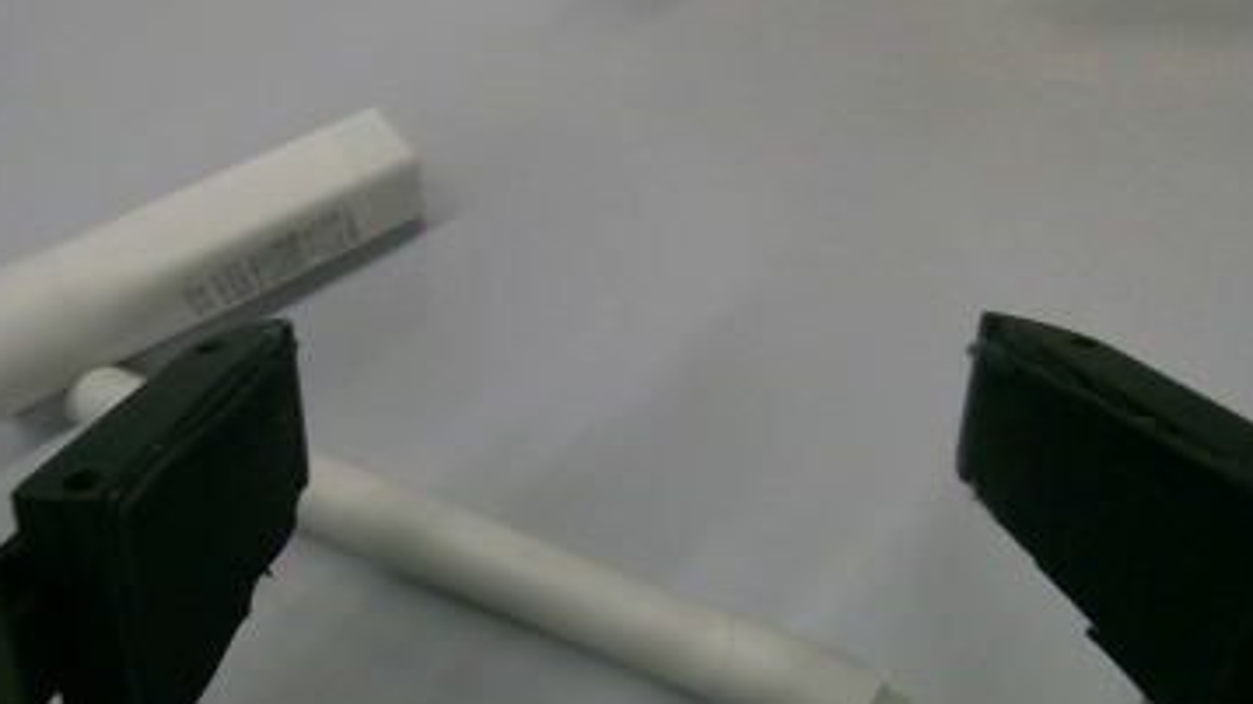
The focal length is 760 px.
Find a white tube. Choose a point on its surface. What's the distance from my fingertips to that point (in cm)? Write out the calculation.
Where the fingertips would meet: at (618, 355), depth ≈ 11.4 cm
White tube: at (113, 292), depth ≈ 13.3 cm
Forward = object depth − fingertip depth = 13.3 − 11.4 = 1.9 cm
Right of the fingertips ≈ -8.7 cm
Down from the fingertips ≈ -1.0 cm
Distance = √(forward² + right² + down²) = √(1.9² + (-8.7)² + (-1.0)²) = 9.0 cm
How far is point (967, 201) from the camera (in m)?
0.177
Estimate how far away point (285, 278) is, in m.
0.153
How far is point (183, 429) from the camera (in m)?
0.069
